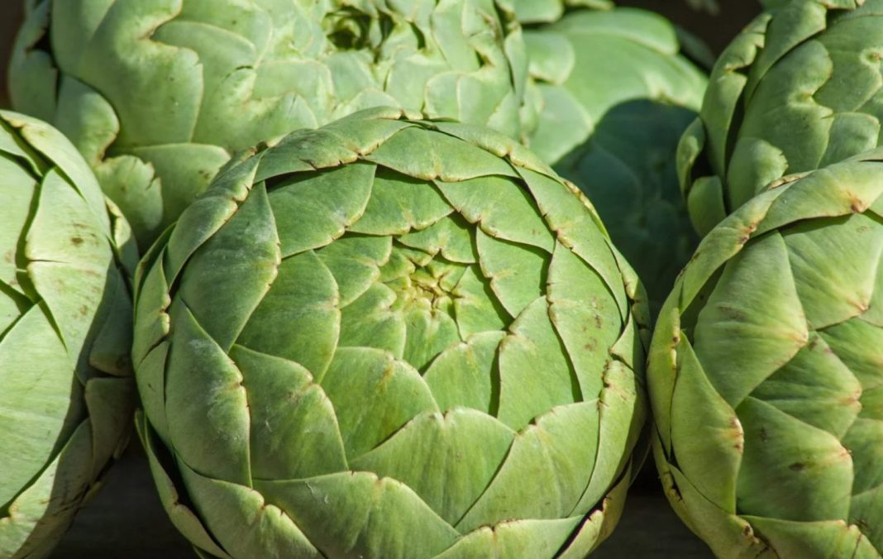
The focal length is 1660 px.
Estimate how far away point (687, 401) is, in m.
0.345
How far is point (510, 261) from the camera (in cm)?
35.3
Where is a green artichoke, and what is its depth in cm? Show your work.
Pixel: (391, 352)
Endpoints: (137, 338), (641, 363)
Size in the image = sqrt((641 - 137)^2 + (363 - 338)^2) = 505 px
True size: about 10.5 cm
Distance = focal length * true size / size in the image = 1660 * 10.5 / 505 = 34.5 cm
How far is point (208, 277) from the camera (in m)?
0.350
